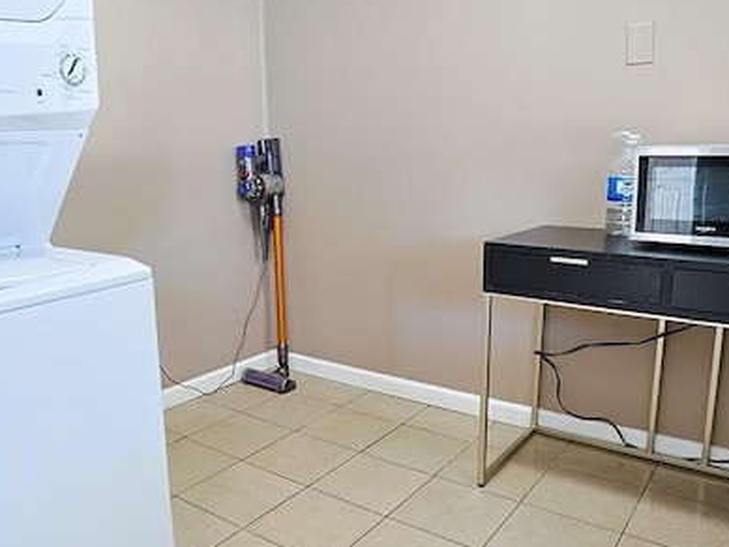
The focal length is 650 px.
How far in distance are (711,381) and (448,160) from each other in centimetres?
120

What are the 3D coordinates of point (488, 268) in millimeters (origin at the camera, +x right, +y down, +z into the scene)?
(384, -16, 2083)

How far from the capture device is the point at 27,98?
135cm

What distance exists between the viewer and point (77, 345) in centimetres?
134

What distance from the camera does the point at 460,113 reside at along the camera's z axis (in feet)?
8.41

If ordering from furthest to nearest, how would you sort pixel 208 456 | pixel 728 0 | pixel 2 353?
pixel 208 456, pixel 728 0, pixel 2 353

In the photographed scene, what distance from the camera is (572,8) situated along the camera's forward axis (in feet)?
7.46

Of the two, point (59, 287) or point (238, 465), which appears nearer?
point (59, 287)

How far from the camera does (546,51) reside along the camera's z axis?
7.70ft

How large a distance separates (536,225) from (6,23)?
6.01 feet

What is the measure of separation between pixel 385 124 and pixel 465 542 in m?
1.65

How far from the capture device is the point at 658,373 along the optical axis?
2.29 m

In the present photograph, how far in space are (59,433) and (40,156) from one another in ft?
2.10

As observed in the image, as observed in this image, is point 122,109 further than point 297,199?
No

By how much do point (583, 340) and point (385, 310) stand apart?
0.85m

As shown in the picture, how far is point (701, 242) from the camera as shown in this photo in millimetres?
1879

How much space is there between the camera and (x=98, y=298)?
138cm

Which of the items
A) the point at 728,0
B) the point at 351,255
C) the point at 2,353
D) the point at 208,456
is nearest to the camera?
the point at 2,353

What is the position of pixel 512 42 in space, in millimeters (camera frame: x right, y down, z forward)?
(533, -843, 2403)

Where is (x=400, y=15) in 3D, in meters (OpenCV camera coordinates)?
(0.14, -1.04, 2.63)

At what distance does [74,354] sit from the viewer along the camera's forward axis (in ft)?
4.39

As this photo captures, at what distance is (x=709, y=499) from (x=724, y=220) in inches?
35.7

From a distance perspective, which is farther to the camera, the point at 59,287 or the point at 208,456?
the point at 208,456
